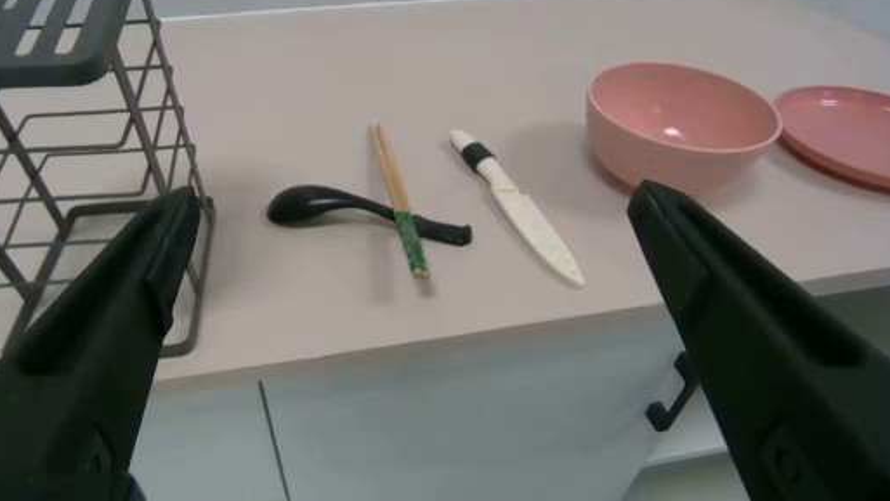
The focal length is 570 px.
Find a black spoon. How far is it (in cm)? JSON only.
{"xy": [301, 203], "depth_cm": 45.2}
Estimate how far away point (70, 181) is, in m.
0.499
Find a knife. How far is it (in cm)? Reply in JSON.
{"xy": [516, 205], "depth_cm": 46.7}
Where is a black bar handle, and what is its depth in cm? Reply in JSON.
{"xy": [663, 415], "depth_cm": 53.1}
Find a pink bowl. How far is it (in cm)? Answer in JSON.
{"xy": [682, 125], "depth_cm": 52.7}
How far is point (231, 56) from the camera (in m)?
0.698
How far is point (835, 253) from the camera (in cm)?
43.8
